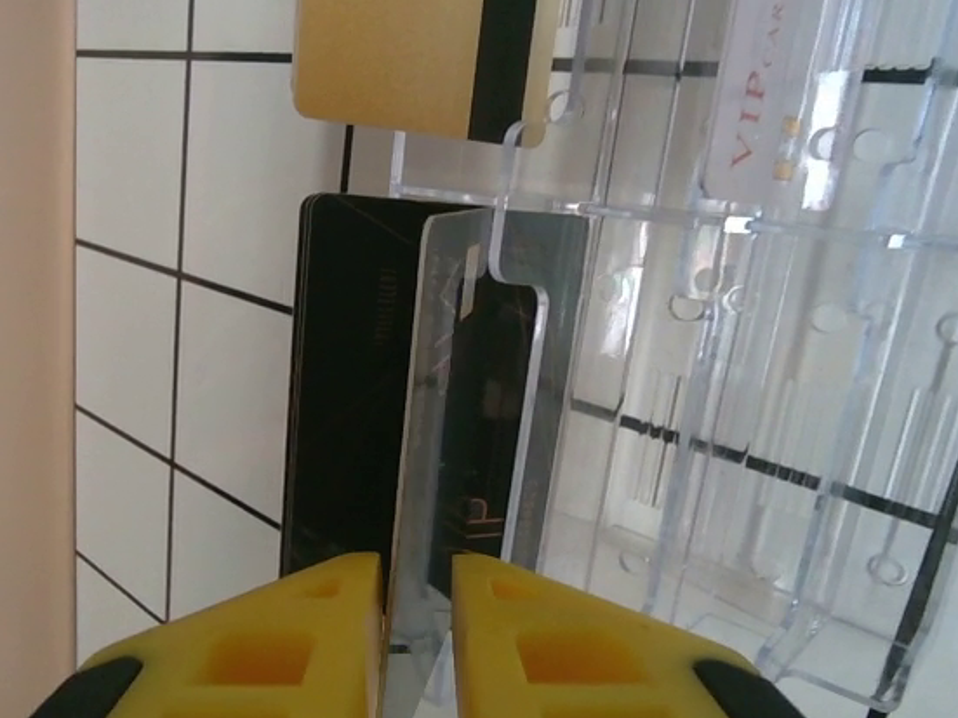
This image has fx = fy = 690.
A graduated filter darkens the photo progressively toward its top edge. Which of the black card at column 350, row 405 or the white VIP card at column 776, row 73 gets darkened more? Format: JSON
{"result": "the white VIP card"}
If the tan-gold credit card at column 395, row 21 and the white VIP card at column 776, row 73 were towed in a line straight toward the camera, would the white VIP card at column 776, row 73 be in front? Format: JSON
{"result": "no"}
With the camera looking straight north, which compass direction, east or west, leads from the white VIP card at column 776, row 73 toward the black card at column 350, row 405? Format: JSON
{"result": "west"}
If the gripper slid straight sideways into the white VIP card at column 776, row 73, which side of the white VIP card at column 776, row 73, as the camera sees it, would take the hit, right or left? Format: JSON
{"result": "left"}
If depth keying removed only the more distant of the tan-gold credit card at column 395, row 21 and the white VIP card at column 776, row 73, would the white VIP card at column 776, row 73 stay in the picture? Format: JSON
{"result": "no"}
